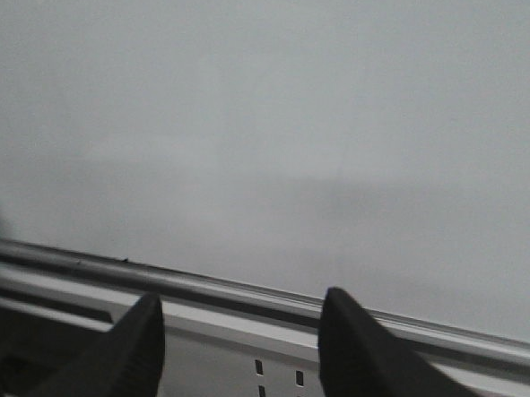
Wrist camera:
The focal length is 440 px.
Straight-line distance, gripper fingertips to the board located at (x=270, y=131), in m? Just the number. 0.163
